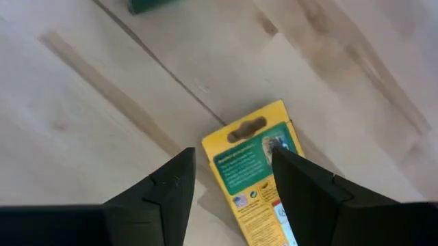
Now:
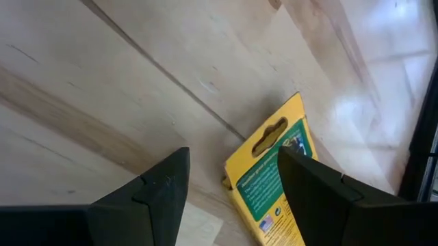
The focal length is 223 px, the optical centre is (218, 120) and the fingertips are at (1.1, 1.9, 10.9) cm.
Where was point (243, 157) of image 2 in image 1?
[219, 140]
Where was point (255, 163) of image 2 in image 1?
[231, 147]
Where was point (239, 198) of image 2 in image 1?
[216, 171]
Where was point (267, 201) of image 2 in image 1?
[243, 182]
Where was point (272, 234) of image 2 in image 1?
[245, 211]
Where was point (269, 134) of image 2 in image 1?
[246, 127]
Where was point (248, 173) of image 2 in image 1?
[224, 153]
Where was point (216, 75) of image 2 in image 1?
[212, 81]
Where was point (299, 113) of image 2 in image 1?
[282, 117]
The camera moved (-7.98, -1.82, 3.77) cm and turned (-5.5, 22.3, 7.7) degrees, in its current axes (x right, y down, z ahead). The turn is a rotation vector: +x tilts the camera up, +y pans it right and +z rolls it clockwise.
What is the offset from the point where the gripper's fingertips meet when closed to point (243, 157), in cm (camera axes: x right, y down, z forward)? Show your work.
In image 1: (219, 140)
Lens distortion: small
Corrected for the turn = (219, 140) rotated by (5.5, -22.3, -7.7) degrees = (130, 125)
Shift in x = 130 − 243 = -113 px
Pixels from centre = 130 − 218 = -88 px
Depth = (focal length × move right − pixels from centre × move ahead) ÷ shift = (223 × (-7.98) − (-88) × 3.77) ÷ (-113) = (-1779.54 − (-331.76)) ÷ (-113) = -1447.78 ÷ (-113) = 12.8 cm
Right of the camera = (x − centre x) × depth ÷ focal length = (243 − 218) × 12.8 ÷ 223 = 1.4 cm
Down from the camera = (y − centre y) × depth ÷ focal length = (157 − 120) × 12.8 ÷ 223 = 2.1 cm
Offset = (right, down, depth) − fingertips = (1.4, 2.1, 12.8) − (1.1, 1.9, 10.9) = (0.3, 0.2, 1.9) cm
Between the fingers? no
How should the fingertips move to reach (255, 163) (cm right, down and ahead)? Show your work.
In image 1: (231, 147)
Lens distortion: small
Corrected for the turn = (231, 147) rotated by (5.5, -22.3, -7.7) degrees = (144, 130)
Shift in x = 144 − 255 = -111 px
Pixels from centre = 144 − 218 = -74 px
Depth = (focal length × move right − pixels from centre × move ahead) ÷ shift = (223 × (-7.98) − (-74) × 3.77) ÷ (-111) = (-1779.54 − (-278.98)) ÷ (-111) = -1500.56 ÷ (-111) = 13.5 cm
Right of the camera = (x − centre x) × depth ÷ focal length = (255 − 218) × 13.5 ÷ 223 = 2.2 cm
Down from the camera = (y − centre y) × depth ÷ focal length = (163 − 120) × 13.5 ÷ 223 = 2.6 cm
Offset = (right, down, depth) − fingertips = (2.2, 2.6, 13.5) − (1.1, 1.9, 10.9) = (1.1, 0.7, 2.6) cm
Between the fingers? no
